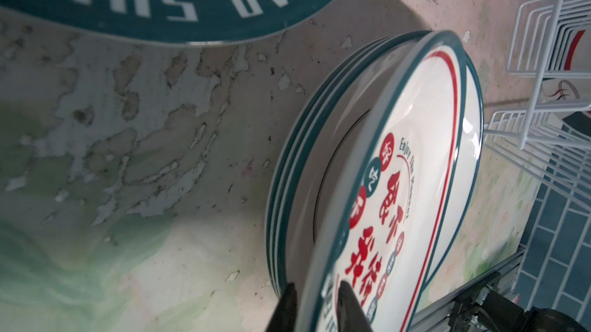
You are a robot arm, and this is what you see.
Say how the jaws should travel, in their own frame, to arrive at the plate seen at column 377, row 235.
Go 40 millimeters right, 20 millimeters down and 50 millimeters forward.
